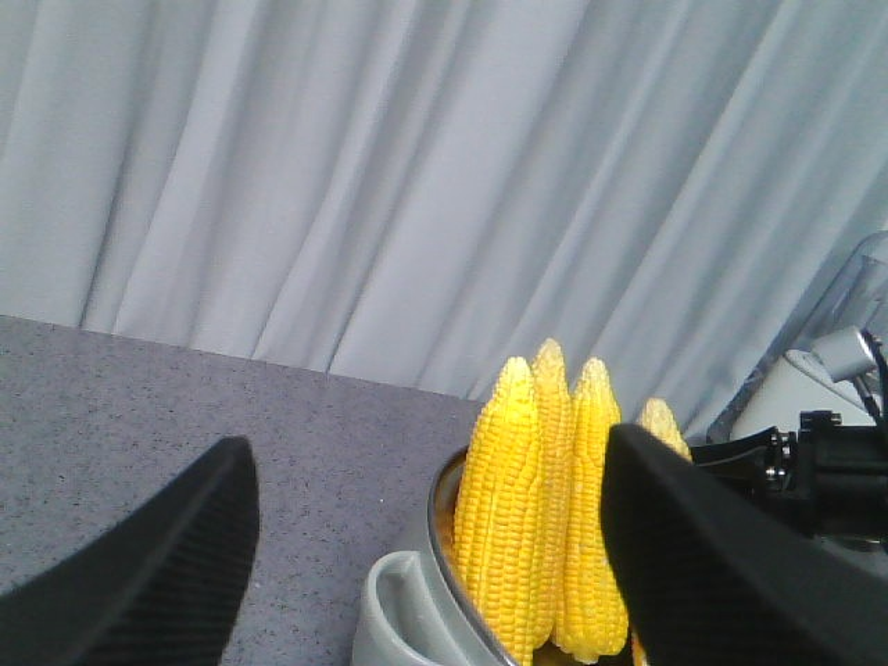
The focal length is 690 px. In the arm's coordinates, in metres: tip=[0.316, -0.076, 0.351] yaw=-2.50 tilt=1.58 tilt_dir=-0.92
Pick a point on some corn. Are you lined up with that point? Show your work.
Corn: pixel (505, 529)
Going straight down, the gripper lands: below the image
Offset right in the image ≈ 0.100 m
Offset up in the image ≈ 0.185 m
Image right, in the arm's axes = (cos(yaw), sin(yaw)) = (cos(-2.50), sin(-2.50)) = (-0.801, -0.598)
Image up, in the arm's axes = (-sin(yaw), cos(yaw)) = (0.598, -0.801)
Move = offset right × image right + offset up × image up = 0.100 × (-0.801, -0.598) + 0.185 × (0.598, -0.801) = (0.031, -0.208) m
Goal = tip + move = (0.316, -0.076) + (0.031, -0.208) = (0.347, -0.284) m
Length of the move = √(0.031² + (-0.208)²) = 0.210 m
Lined up (within 0.02 m)? 0.210 ≥ 0.02, so no
